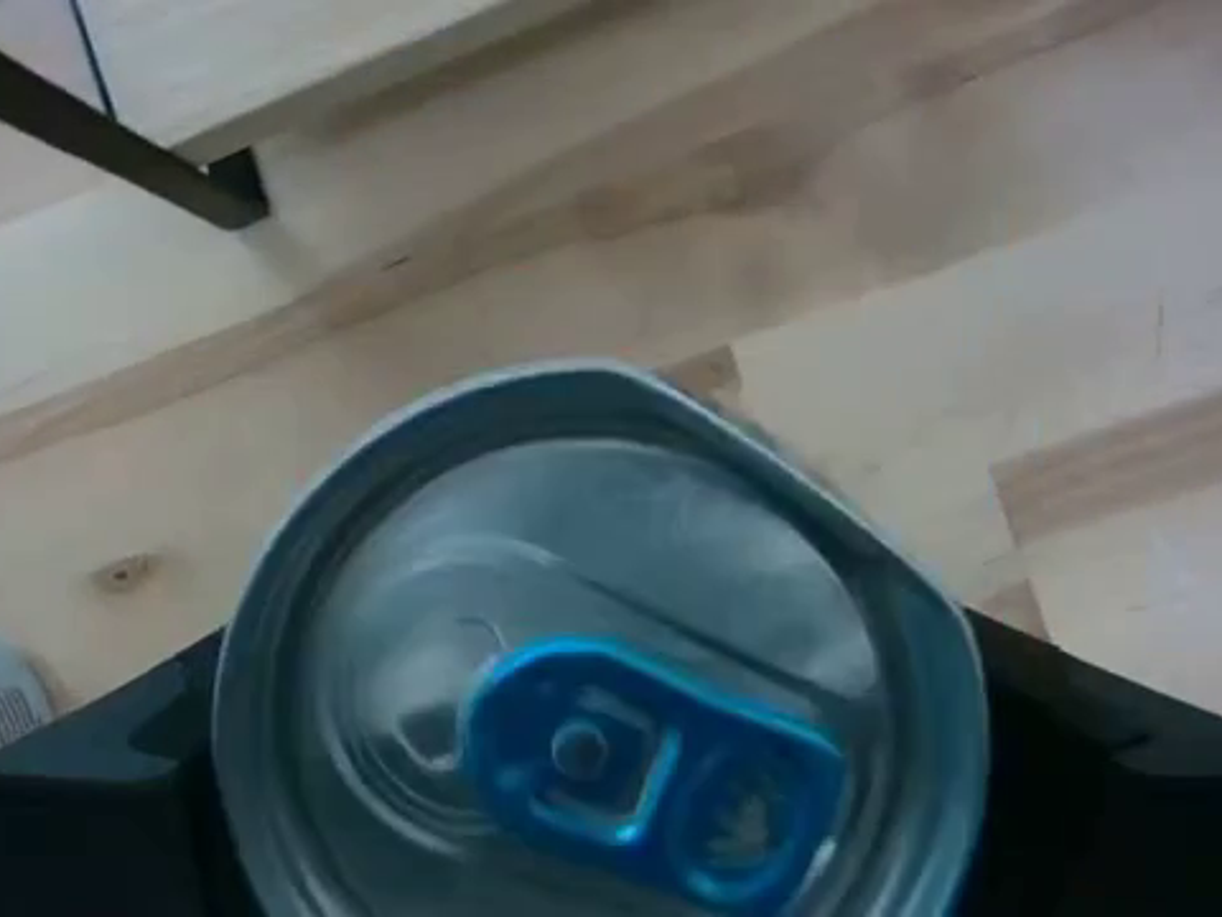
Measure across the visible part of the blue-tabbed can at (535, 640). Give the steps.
Physical size ≈ 6.1 cm
Opposite edges: (227, 640), (968, 640)
Size in the image = 968 − 227 = 741 px
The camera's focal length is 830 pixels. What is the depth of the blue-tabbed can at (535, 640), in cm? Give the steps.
Distance from the camera = focal length × physical size ÷ size in the image = 830 × 6.1 ÷ 741 = 6.8 cm
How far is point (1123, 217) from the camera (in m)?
0.174
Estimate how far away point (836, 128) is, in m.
0.180
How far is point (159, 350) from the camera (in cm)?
19.8
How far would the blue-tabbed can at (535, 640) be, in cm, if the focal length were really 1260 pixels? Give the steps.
Distance from the camera = focal length × physical size ÷ size in the image = 1260 × 6.1 ÷ 741 = 10.4 cm
